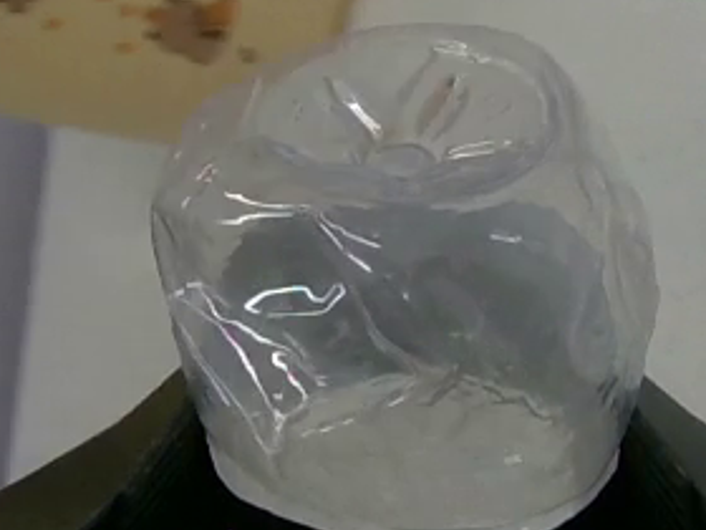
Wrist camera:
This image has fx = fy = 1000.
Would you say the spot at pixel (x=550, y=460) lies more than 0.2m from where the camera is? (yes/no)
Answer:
no
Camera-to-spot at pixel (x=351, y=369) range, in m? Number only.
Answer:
0.104
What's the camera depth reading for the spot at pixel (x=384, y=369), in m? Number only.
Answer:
0.105
